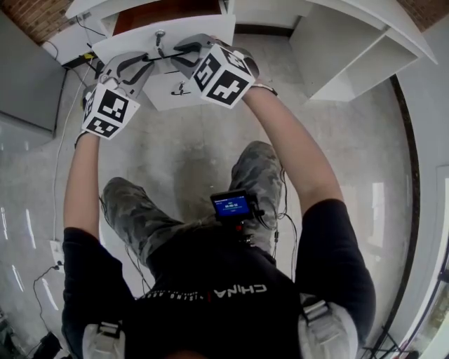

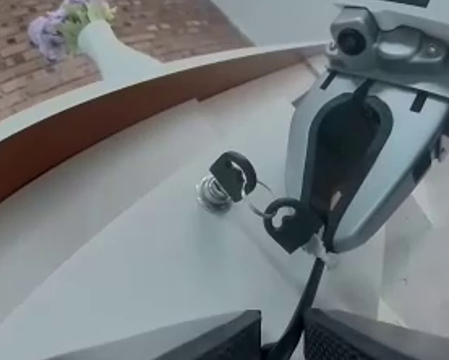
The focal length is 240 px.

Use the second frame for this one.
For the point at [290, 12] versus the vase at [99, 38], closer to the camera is the vase at [99, 38].
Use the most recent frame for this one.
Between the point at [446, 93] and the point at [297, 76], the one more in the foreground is the point at [446, 93].
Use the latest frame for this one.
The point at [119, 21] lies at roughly 117.4 cm from the camera.
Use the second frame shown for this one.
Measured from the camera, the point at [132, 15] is 124.7 cm away.
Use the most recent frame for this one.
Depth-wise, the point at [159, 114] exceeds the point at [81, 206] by 8.4 cm.
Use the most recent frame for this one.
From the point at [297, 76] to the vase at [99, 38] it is 44.7 cm.
